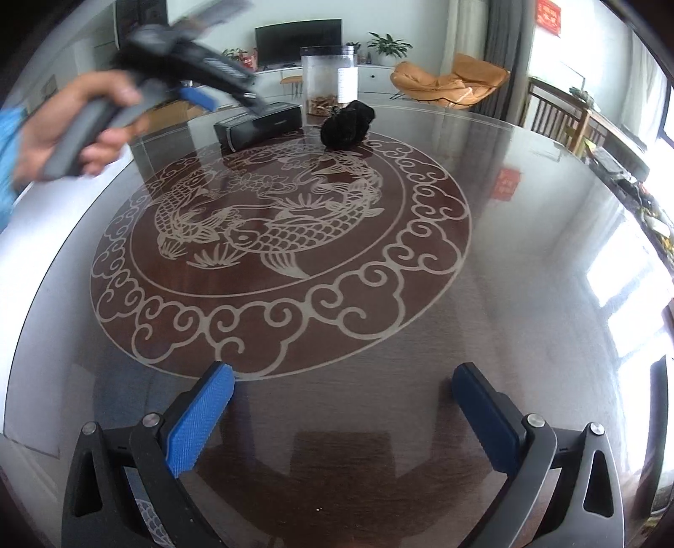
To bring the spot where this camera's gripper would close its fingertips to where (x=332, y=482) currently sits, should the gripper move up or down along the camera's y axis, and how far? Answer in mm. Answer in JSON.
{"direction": "down", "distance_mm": 42}

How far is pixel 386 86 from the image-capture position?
1.98 m

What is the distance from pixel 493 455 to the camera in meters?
0.06

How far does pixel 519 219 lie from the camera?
0.18 metres

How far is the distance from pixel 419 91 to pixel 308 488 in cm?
195.3

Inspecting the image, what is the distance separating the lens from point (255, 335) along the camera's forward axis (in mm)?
125

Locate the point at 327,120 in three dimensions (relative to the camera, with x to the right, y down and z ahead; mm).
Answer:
(-13, -173, 225)

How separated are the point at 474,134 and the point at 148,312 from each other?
450mm

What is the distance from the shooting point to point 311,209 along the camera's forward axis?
0.18 m

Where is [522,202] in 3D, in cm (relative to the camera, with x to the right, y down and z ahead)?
(18.2, -8.8, 20.3)

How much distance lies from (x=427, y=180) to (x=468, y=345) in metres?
0.16

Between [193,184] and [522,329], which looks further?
[193,184]

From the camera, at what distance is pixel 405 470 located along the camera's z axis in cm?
8.8

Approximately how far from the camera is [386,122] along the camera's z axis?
1.024ft

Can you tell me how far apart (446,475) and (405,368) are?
0.182ft

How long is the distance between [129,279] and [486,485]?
25.4 centimetres

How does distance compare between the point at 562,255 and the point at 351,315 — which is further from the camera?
the point at 562,255

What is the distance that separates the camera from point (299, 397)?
10.8 cm

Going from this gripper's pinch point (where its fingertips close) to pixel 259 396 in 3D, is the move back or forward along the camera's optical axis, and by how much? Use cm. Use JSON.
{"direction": "back", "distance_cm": 2.2}

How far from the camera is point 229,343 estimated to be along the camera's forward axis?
0.12 m

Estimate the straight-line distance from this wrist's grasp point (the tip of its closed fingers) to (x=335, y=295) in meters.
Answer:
0.04

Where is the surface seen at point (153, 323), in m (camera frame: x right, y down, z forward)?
(-0.113, 0.020, 0.128)

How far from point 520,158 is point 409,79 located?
1702mm

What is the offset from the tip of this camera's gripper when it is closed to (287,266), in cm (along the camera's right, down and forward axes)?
(-3.2, -5.0, 2.2)

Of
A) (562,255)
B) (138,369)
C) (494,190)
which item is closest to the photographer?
(138,369)

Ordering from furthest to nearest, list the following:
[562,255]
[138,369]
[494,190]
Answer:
1. [494,190]
2. [562,255]
3. [138,369]
